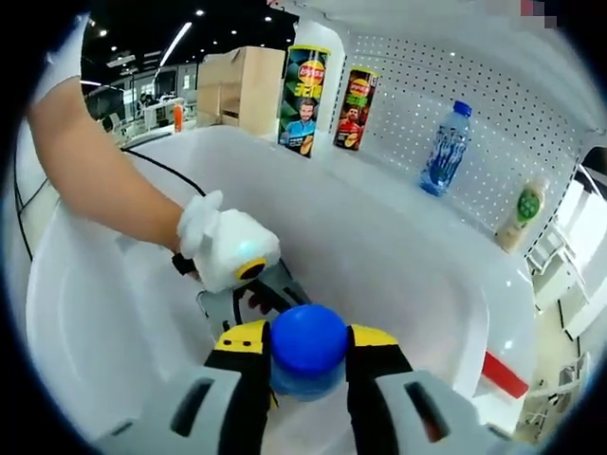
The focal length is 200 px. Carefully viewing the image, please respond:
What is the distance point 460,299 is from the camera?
0.323 ft

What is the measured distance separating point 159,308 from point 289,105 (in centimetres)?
36.1

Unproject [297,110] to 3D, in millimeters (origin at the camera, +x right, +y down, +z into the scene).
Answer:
(-25, -189, 282)

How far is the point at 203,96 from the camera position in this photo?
94.7 cm

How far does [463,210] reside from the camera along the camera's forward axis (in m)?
0.343

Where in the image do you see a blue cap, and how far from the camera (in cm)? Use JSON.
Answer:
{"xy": [306, 339], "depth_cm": 8.3}

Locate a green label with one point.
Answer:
(520, 216)

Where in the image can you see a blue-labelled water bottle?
(448, 149)

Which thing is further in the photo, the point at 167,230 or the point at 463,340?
the point at 167,230

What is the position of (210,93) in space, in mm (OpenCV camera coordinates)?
(-606, -793, 865)

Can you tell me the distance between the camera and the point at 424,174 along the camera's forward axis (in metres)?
0.356

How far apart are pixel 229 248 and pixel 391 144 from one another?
50.0cm

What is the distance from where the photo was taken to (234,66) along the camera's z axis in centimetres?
61.4

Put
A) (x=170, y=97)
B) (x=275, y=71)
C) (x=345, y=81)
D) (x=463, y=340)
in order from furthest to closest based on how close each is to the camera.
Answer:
(x=170, y=97)
(x=275, y=71)
(x=345, y=81)
(x=463, y=340)

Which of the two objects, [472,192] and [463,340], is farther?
[472,192]

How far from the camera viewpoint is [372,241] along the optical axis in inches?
5.96

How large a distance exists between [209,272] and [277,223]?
0.098 metres

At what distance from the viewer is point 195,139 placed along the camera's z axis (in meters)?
0.254

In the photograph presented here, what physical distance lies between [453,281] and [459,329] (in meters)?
0.036

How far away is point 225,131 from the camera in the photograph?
0.257 meters
